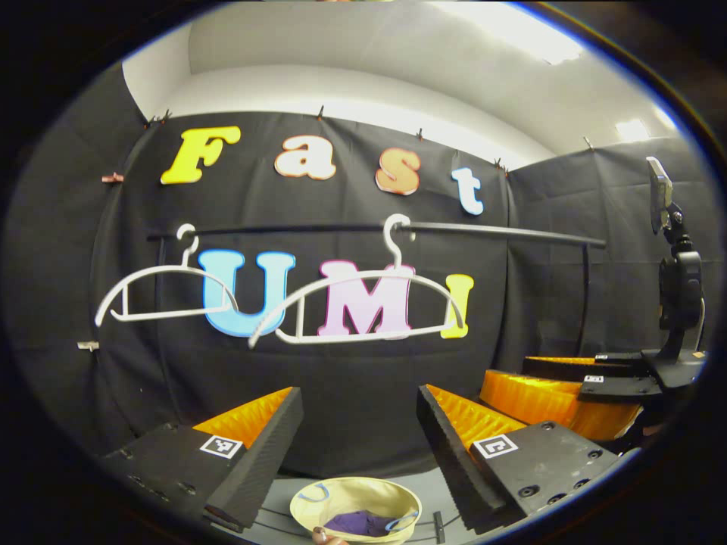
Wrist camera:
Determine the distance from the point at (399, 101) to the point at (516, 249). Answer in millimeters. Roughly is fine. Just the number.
1633
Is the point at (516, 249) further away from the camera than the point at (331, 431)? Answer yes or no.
yes
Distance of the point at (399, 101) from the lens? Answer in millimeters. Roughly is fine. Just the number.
1541
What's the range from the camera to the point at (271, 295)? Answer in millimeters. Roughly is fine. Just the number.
732
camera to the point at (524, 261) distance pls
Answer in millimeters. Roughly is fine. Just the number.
1023
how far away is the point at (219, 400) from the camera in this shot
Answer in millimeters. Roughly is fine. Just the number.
620
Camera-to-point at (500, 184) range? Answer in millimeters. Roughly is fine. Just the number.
1135
